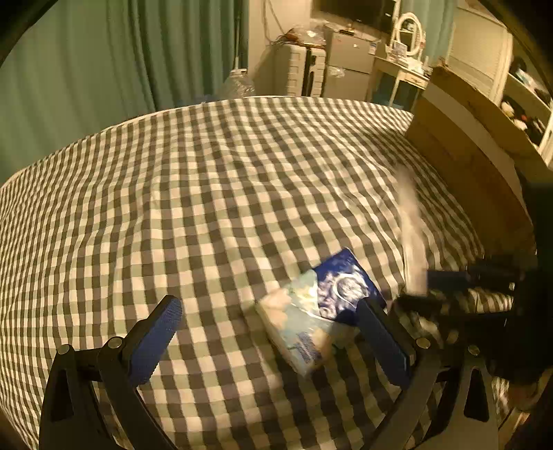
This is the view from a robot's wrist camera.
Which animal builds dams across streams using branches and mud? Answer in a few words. The beaver
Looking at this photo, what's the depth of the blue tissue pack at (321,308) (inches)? 4.6
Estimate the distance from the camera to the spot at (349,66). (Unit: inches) 44.2
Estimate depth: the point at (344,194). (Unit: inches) 7.8
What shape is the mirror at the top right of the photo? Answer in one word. Oval
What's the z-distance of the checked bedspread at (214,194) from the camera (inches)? 7.4
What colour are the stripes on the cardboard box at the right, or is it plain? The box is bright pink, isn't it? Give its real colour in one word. Brown
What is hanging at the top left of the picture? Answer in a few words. A green curtain
